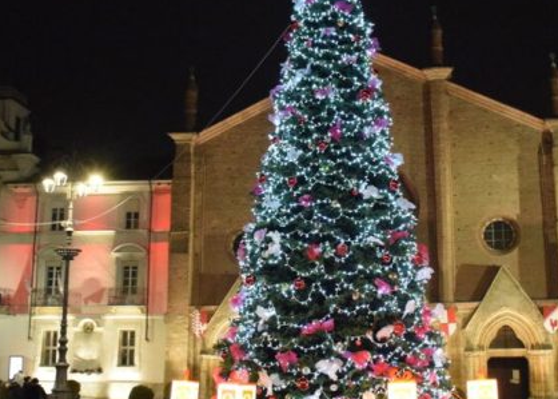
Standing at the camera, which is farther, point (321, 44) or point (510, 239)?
point (510, 239)

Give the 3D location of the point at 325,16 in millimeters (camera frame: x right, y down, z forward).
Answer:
(1020, -4063, 18759)

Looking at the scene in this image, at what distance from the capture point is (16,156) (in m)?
46.1

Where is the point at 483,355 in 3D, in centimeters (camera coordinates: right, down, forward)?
(824, 629, 3396)

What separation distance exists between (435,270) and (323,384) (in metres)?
19.4

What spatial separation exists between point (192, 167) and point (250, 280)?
20.4 m

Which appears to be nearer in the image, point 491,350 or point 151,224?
point 491,350

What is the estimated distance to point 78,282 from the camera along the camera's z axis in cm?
4397

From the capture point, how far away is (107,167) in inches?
1837

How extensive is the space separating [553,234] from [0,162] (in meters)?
28.7

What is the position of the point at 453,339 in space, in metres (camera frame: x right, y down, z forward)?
(7.02, 5.65, 34.10)

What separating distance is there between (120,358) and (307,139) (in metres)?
27.6

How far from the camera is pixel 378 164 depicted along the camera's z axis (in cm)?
1801

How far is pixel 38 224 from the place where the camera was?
45084mm

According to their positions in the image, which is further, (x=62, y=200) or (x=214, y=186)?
(x=62, y=200)

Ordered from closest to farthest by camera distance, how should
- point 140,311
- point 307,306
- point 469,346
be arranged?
point 307,306 → point 469,346 → point 140,311

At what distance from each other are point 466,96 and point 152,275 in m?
17.9

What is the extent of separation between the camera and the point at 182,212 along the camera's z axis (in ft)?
124

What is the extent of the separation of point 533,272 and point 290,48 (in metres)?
19.8

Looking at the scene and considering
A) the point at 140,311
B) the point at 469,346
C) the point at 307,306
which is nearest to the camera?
the point at 307,306

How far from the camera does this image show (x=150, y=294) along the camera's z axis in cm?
4293

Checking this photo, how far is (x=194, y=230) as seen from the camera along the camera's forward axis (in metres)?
37.7

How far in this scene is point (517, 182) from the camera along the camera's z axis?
116 ft
